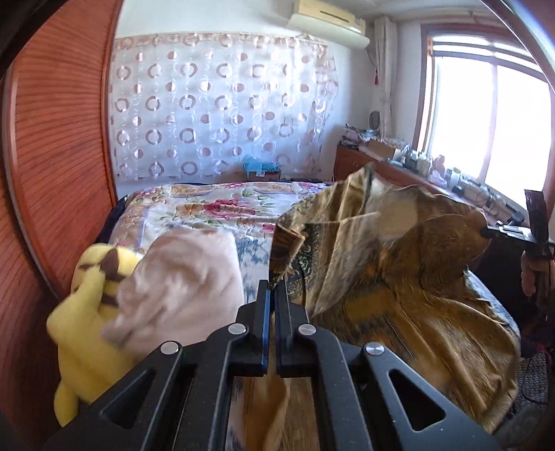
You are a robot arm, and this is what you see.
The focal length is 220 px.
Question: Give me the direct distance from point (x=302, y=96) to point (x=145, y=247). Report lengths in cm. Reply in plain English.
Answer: The estimated distance from point (x=145, y=247) to point (x=302, y=96) is 188 centimeters.

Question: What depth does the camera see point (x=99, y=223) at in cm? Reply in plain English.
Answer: Point (x=99, y=223) appears at a camera distance of 74 centimeters.

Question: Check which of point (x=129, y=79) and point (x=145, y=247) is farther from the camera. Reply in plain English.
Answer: Depth comparison of point (x=129, y=79) and point (x=145, y=247): the farther is point (x=129, y=79).

